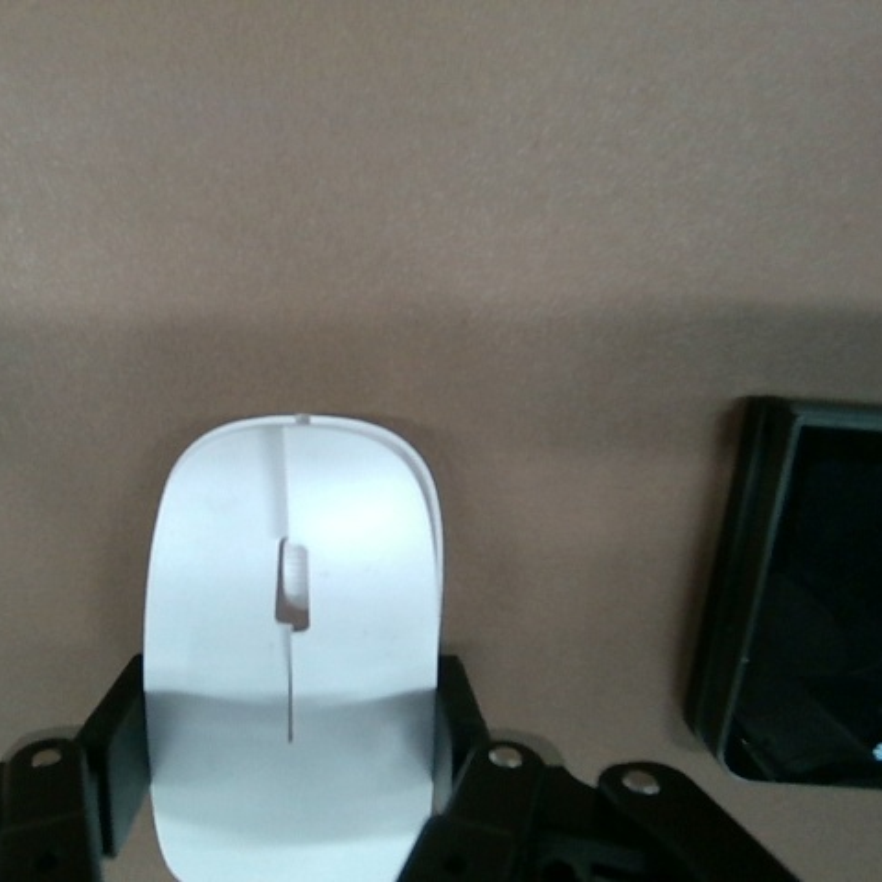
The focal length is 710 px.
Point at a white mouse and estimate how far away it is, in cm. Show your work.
Location: (291, 638)
Endpoints: (144, 648), (436, 648)
Size in pixels = 436 - 144 = 292 px
Actual size ~ 5.8 cm
Depth = focal length * actual size / size in pixels = 710 * 5.8 / 292 = 14.1 cm
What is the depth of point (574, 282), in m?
0.140
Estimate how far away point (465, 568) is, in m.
0.152
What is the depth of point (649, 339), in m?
0.142
